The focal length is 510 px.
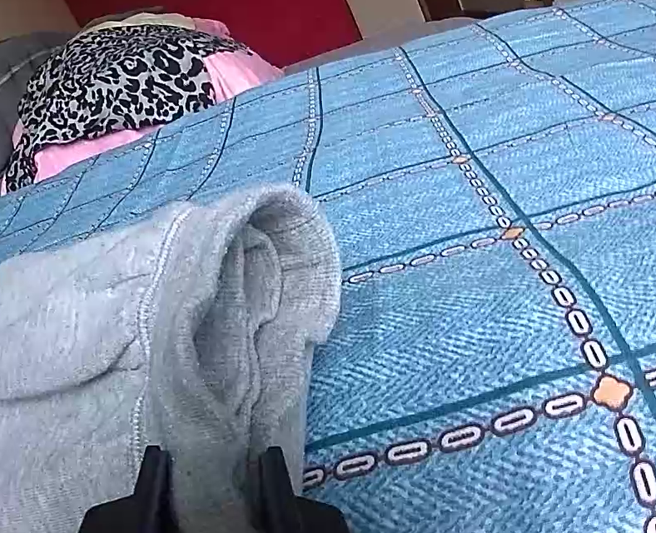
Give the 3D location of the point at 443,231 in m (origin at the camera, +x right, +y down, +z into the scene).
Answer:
(0.064, -0.020, 0.277)

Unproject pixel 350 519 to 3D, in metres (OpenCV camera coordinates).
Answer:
(0.009, 0.070, 0.132)

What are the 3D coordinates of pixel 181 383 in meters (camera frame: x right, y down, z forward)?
(-0.037, 0.030, 0.124)

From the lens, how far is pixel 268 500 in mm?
93

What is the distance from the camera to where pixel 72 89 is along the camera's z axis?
1.169 m

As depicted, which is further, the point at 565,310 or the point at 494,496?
the point at 565,310

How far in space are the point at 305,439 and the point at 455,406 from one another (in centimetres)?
5.1

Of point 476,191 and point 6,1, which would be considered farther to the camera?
point 6,1

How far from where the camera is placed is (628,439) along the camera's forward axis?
0.121m

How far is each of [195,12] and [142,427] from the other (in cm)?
373.5

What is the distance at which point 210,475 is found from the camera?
11.1 cm

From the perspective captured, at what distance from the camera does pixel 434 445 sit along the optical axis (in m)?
0.144

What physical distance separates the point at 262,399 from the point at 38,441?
7.8 cm

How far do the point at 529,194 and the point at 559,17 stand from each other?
0.529m

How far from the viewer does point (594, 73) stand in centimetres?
44.0

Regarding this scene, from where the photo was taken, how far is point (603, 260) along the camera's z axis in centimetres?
19.3

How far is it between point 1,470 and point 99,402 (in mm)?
47

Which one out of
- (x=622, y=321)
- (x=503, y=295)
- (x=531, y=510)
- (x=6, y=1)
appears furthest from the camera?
(x=6, y=1)

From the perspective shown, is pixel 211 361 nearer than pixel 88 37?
Yes

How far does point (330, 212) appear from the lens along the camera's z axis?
354mm

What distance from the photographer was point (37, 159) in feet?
3.658

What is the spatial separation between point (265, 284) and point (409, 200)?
0.596 feet

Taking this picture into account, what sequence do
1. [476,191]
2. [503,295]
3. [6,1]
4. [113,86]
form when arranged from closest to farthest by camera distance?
1. [503,295]
2. [476,191]
3. [113,86]
4. [6,1]
